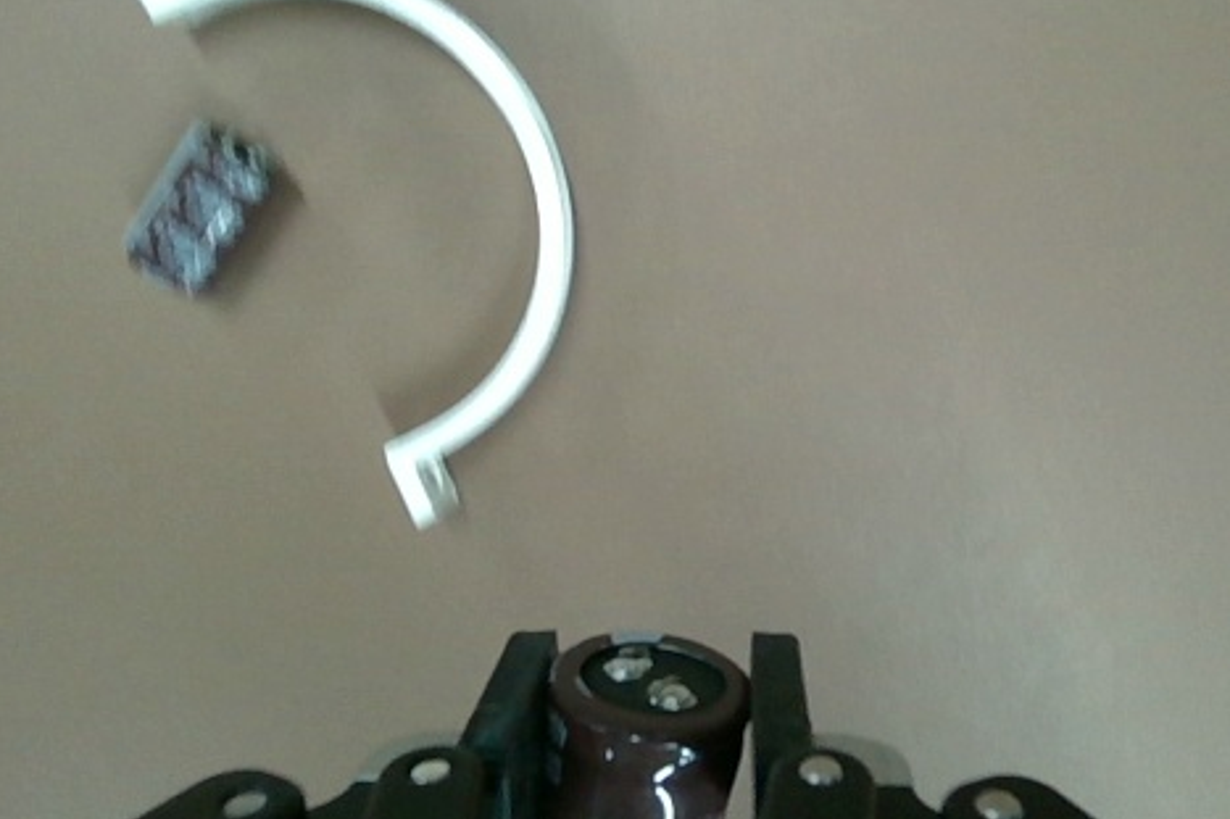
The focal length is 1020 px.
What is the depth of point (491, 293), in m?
0.339
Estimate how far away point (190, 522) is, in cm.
35.6
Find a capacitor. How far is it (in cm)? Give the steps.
Position in the image: (641, 780)
Edges: (551, 796), (725, 808)
Apparent span = sqrt((725 - 551)^2 + (808 - 796)^2) = 174 px
True span ≈ 2.4 cm
Depth = focal length * true span / apparent span = 1020 * 2.4 / 174 = 14.1 cm
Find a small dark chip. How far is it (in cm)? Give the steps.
Position in the image: (209, 204)
Edges: (159, 278), (243, 138)
Apparent span = sqrt((243 - 159)^2 + (278 - 138)^2) = 163 px
True span ≈ 5.0 cm
Depth = focal length * true span / apparent span = 1020 * 5.0 / 163 = 31.3 cm
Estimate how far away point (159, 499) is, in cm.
35.5
